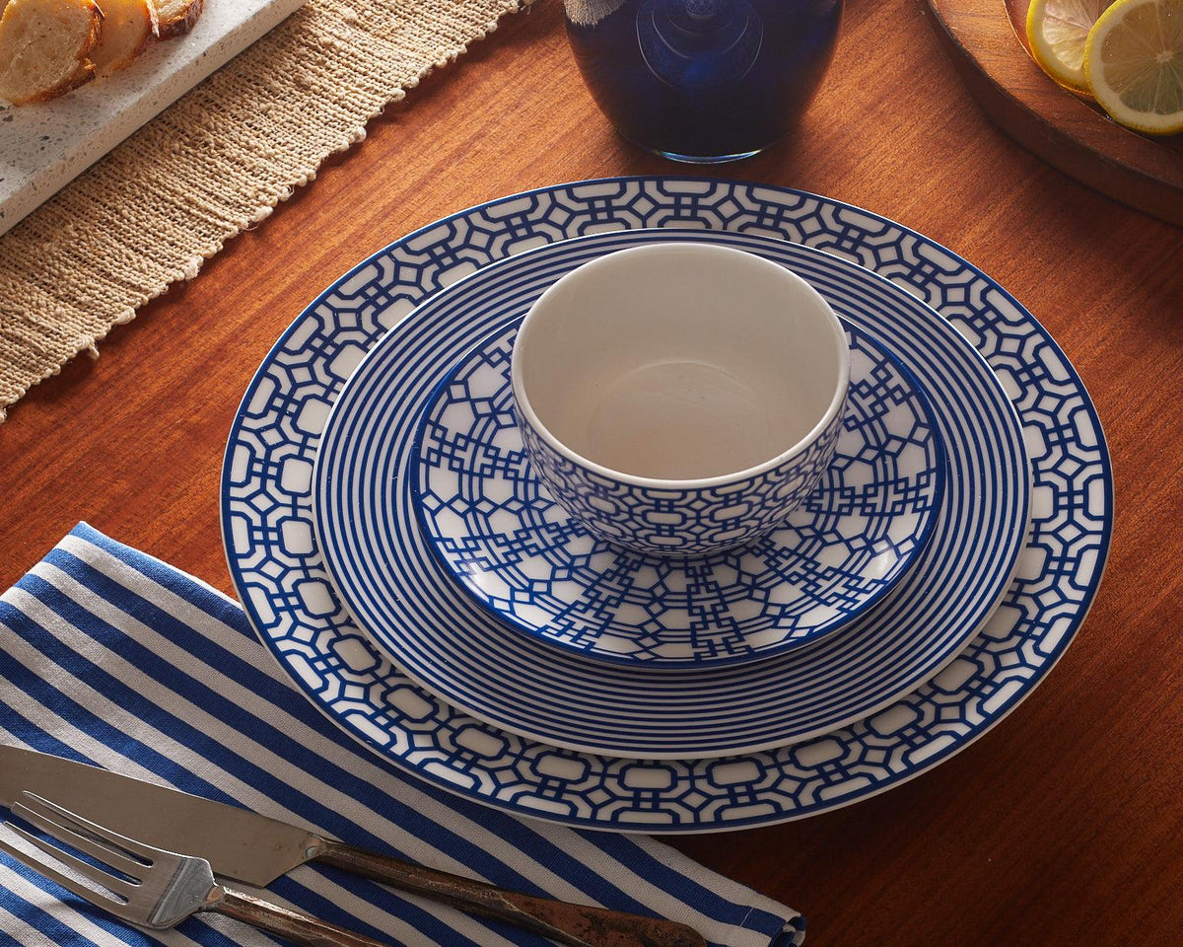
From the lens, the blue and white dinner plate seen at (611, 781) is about 576 millimetres away.
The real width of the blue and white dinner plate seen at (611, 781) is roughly 305 millimetres.
